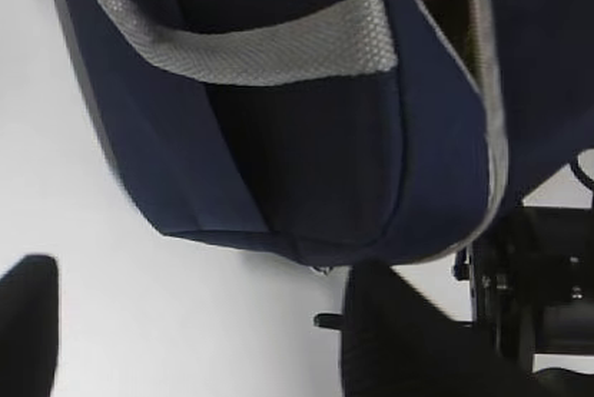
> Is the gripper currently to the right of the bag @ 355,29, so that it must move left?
No.
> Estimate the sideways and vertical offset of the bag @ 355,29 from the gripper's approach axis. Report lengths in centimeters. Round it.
3 right and 4 up
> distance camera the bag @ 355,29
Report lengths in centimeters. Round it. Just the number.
16
